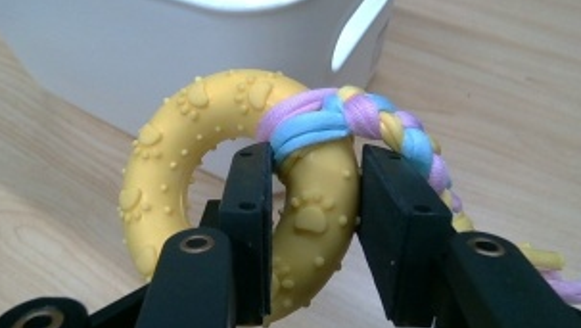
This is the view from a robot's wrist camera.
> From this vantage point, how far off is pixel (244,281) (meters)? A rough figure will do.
Approximately 0.08m
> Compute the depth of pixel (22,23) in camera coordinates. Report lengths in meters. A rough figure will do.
Approximately 0.24m
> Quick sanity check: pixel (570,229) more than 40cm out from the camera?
No
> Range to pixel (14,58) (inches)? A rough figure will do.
Approximately 14in
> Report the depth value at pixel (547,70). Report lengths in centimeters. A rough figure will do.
Approximately 34cm
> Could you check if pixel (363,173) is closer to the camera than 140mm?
Yes
